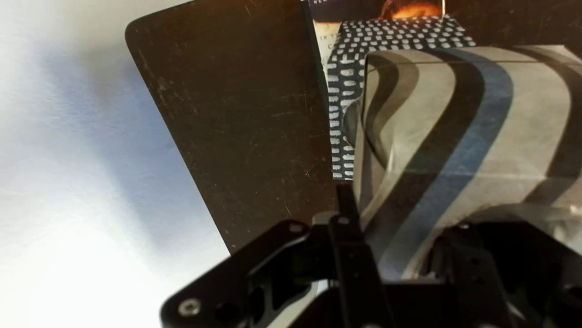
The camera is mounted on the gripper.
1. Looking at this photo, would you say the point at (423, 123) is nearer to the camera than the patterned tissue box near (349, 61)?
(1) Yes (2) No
1
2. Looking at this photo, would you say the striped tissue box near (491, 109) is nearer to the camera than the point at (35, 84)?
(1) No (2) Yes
2
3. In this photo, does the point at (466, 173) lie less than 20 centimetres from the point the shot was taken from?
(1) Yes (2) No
1
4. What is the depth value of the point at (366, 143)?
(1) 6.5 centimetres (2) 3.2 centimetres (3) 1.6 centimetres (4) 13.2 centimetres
4
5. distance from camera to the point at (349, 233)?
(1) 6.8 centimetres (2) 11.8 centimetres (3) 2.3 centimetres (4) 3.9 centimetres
2
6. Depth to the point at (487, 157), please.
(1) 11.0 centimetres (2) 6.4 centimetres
1
